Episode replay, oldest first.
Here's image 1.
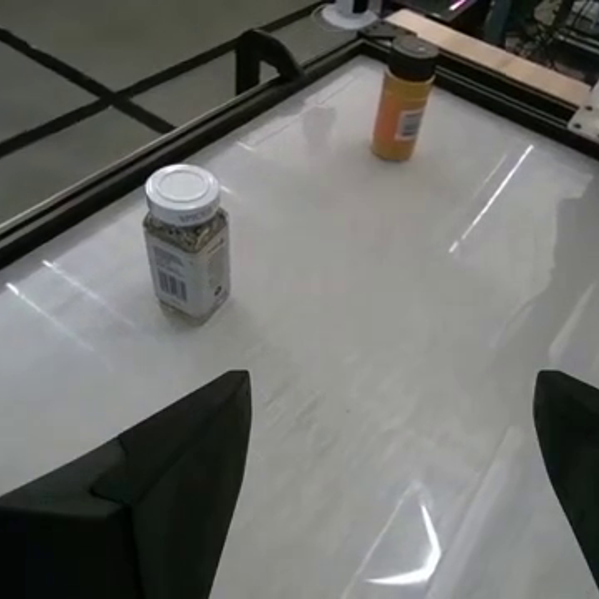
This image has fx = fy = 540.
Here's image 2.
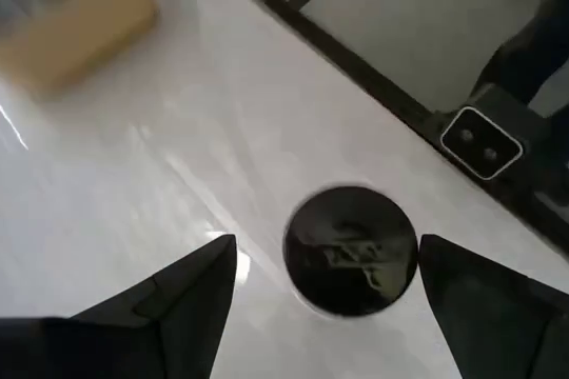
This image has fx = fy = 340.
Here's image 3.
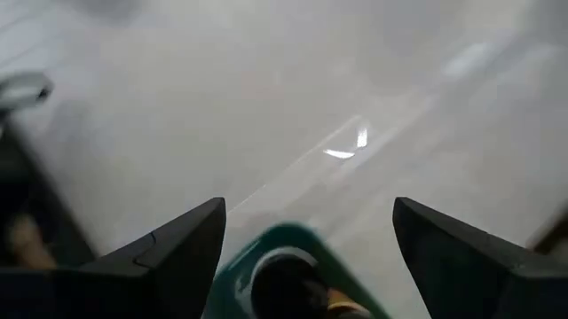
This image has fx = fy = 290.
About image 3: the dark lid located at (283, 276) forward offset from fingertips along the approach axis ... 4 centimetres
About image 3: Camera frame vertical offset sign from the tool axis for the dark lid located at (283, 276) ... down
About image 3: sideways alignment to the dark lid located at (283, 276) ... 1 centimetre left
